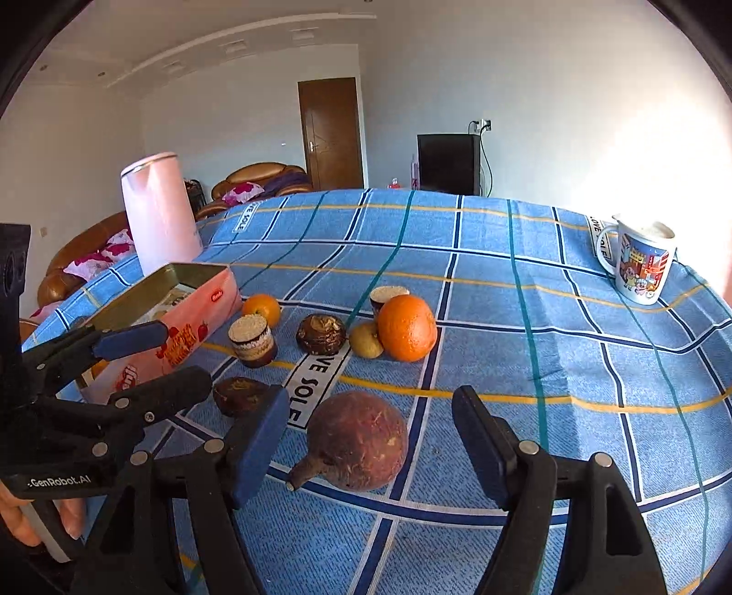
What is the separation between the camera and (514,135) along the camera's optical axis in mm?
1134

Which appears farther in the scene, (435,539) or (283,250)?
(283,250)

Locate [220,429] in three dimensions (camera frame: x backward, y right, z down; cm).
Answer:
(-15.5, -9.8, 7.5)

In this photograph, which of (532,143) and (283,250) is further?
(532,143)

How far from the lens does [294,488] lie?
9.7 cm

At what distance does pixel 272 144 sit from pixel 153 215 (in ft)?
13.244

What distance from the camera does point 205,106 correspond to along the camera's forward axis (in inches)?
107.94

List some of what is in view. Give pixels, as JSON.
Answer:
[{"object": "printed mug", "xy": [643, 266]}]

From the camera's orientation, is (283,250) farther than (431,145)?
No

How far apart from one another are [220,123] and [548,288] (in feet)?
15.003

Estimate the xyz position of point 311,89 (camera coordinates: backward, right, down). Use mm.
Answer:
(-3148, -874, -3395)

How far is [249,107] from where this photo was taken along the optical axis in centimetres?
300.4

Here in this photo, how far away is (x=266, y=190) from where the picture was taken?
10.374 ft

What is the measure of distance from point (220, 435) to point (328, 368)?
0.091m

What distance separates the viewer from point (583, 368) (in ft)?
0.546

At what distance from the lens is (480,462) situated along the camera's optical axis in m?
0.078

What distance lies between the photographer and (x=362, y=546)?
9.9 cm

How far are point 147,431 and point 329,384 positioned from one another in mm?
150
